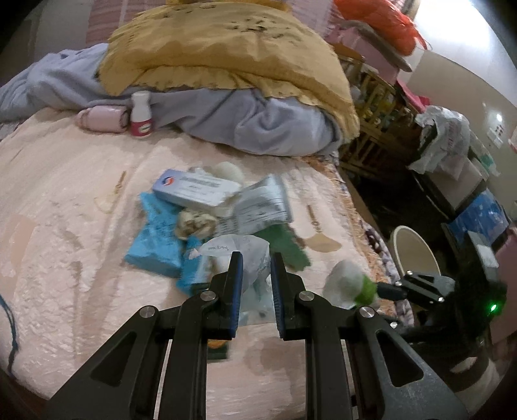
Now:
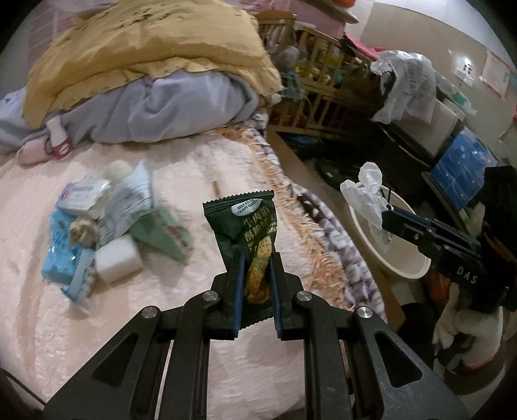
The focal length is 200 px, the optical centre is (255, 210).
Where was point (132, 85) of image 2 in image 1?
[241, 93]
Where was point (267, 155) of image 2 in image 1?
[344, 191]
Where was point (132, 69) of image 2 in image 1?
[242, 77]
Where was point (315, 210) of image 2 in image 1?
[376, 244]
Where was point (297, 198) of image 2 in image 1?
[365, 232]
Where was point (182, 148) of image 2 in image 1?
[276, 167]
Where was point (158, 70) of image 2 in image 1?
[272, 89]
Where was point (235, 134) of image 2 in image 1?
[319, 165]
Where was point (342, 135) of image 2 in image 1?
[377, 176]
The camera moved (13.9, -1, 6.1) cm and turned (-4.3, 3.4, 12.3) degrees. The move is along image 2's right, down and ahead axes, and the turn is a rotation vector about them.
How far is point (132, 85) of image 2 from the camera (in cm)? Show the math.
Same point in image 1: (241, 93)
Lens distortion: too large to triangulate
Estimated depth ≈ 27.6 cm
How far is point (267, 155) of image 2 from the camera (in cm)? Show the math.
Same point in image 1: (344, 191)
Lens distortion: too large to triangulate
Estimated depth ≈ 37.2 cm
